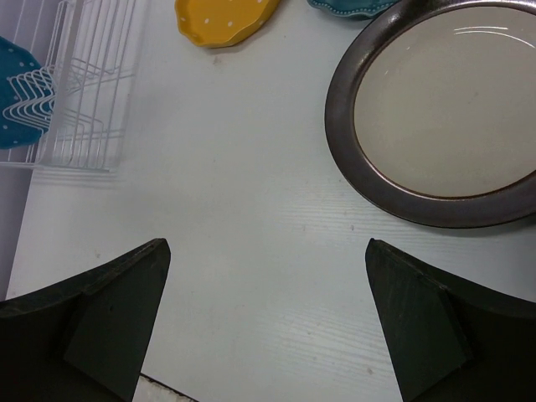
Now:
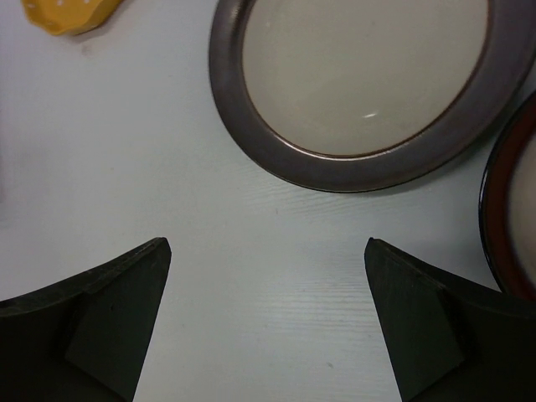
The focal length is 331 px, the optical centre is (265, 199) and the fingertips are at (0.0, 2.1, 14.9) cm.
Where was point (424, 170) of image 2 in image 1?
[496, 221]
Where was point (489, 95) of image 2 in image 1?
out of view
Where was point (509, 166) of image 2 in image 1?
out of view
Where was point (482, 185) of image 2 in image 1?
out of view
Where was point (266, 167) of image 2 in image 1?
[357, 189]
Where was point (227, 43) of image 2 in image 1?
[348, 83]
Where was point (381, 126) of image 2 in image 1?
[465, 177]
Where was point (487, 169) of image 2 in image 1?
out of view
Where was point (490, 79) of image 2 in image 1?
out of view
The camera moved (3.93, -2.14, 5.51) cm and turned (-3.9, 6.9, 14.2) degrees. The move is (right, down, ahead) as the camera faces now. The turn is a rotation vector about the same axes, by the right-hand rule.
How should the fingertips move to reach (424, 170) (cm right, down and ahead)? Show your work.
Same point in image 1: (496, 221)
Lens distortion: small
Corrected for the turn = (496, 221) rotated by (3.9, -6.9, -14.2) degrees = (438, 149)
Disparity in y = 149 − 170 = -21 px
Pixels from centre = 149 − 199 = -50 px
Depth = (focal length × move down − pixels from centre × move ahead) ÷ disparity = (331 × (-2.14) − (-50) × 5.51) ÷ (-21) = (-708.34 − (-275.5)) ÷ (-21) = -432.84 ÷ (-21) = 20.6 cm
Right of the camera = (x − centre x) × depth ÷ focal length = (424 − 265) × 20.6 ÷ 331 = 9.9 cm
Down from the camera = (y − centre y) × depth ÷ focal length = (170 − 199) × 20.6 ÷ 331 = -1.8 cm
From the fingertips = (right, down, depth) − fingertips = (9.9, -1.8, 20.6) − (0.0, 2.1, 14.9) = (9.9, -3.9, 5.7) cm
Is that point where the fingertips would close? no
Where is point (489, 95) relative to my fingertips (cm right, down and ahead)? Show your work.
Same point in image 1: out of view, so can't triangulate
Depth by eye ≈ 18.8 cm
Right of the camera ≈ 12.9 cm
Down from the camera ≈ -6.0 cm
From the fingertips = (right, down, depth) − fingertips = (12.9, -6.0, 18.8) − (0.0, 2.1, 14.9) = (12.9, -8.1, 3.9) cm
Is that point where the fingertips would close? no
